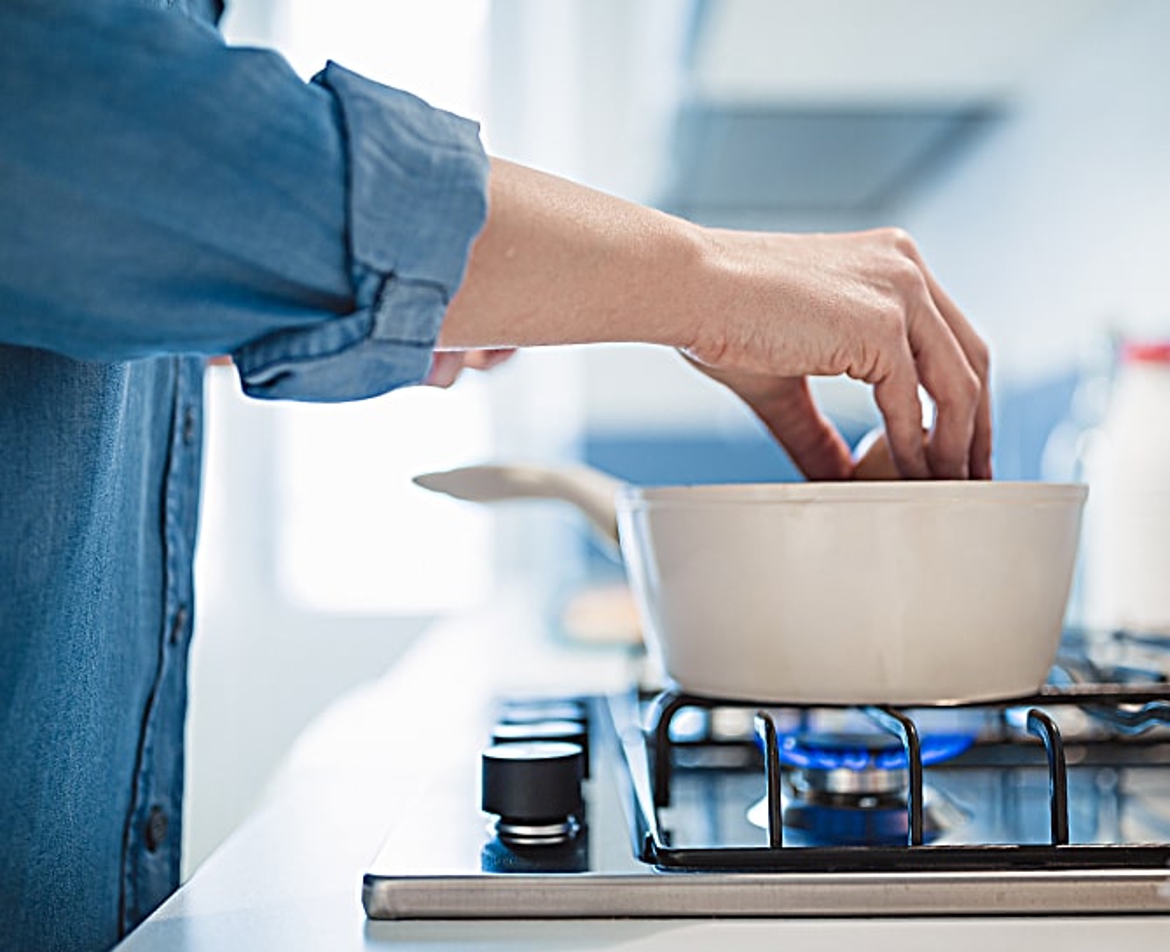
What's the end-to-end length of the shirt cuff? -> Somewhere around 104 mm.
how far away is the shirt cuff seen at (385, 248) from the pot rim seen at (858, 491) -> My estimate is 234 mm.
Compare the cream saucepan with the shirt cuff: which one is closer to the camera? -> That's the shirt cuff.
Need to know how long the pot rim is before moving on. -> I'd put the pot rim at 189 mm.
